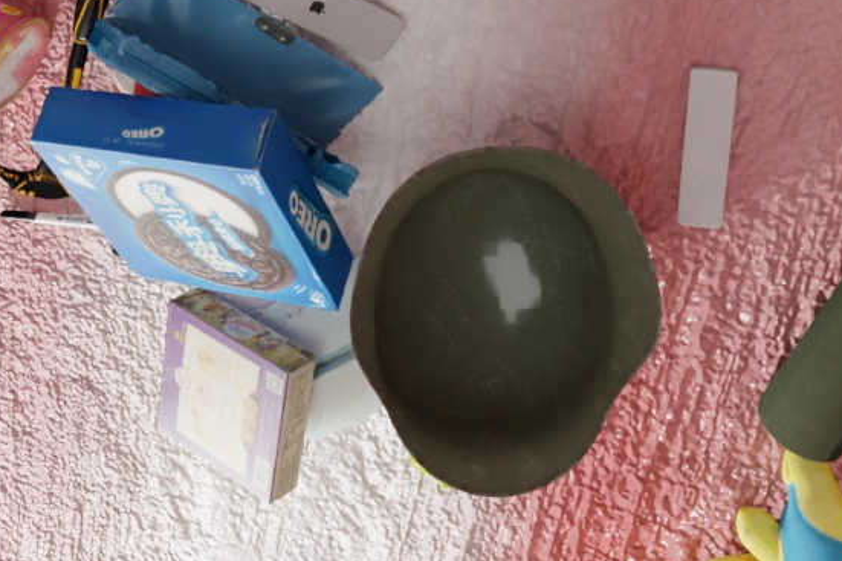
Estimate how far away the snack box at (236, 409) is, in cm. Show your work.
Edge pixels: (184, 293), (278, 499)
Real size across the line of sight ~ 20.3 cm
Size in the image = sqrt((278 - 184)**2 + (499 - 293)**2) = 226 px
Focal length ~ 1400 px
Depth = focal length * real size / size in the image = 1400 * 20.3 / 226 = 125.8 cm
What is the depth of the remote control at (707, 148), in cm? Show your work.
Edge pixels: (714, 67), (699, 229)
Real size across the line of sight ~ 12.4 cm
Size in the image = sqrt((714 - 699)**2 + (229 - 67)**2) = 163 px
Depth = focal length * real size / size in the image = 1400 * 12.4 / 163 = 106.5 cm
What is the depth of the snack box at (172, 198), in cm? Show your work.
Edge pixels: (39, 155), (330, 211)
Real size across the line of sight ~ 23.6 cm
Size in the image = sqrt((330 - 39)**2 + (211 - 155)**2) = 296 px
Depth = focal length * real size / size in the image = 1400 * 23.6 / 296 = 111.6 cm
